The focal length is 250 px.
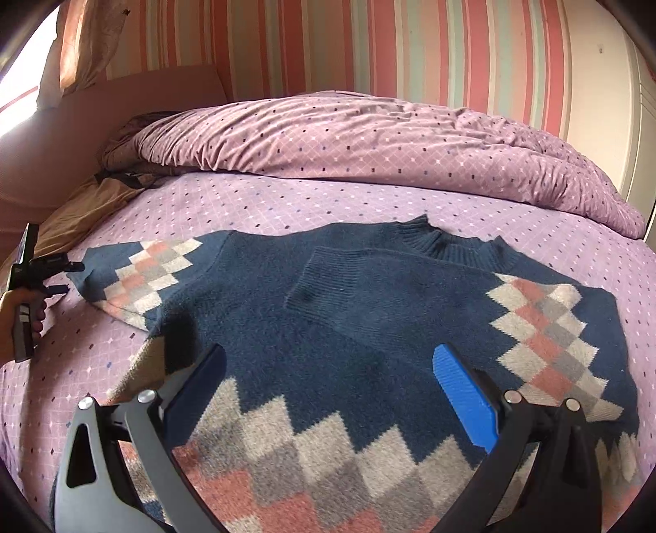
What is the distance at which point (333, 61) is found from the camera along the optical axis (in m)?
1.06

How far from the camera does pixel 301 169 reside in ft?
1.74

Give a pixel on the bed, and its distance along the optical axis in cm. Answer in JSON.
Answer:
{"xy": [286, 201], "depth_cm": 44.8}

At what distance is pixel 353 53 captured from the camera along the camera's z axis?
39.76 inches

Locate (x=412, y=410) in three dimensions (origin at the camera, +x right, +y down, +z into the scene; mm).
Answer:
(61, 102, 156)

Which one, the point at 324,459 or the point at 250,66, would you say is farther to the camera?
the point at 250,66

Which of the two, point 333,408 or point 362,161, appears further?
point 362,161

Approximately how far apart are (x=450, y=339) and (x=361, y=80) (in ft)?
4.72

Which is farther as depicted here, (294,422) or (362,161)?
(362,161)

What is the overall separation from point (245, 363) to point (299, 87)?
155.1cm

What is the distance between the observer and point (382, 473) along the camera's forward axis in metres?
0.12

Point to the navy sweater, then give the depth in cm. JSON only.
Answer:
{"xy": [369, 328], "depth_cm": 21.6}

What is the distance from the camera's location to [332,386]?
17.5 cm

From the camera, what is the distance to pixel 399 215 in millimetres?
385

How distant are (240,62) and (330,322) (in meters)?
1.76

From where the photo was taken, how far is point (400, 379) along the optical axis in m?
0.18

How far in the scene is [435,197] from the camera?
1.457ft

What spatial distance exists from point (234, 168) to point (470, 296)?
59.0 centimetres

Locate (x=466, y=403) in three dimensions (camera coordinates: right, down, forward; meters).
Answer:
(0.051, 0.050, 0.074)
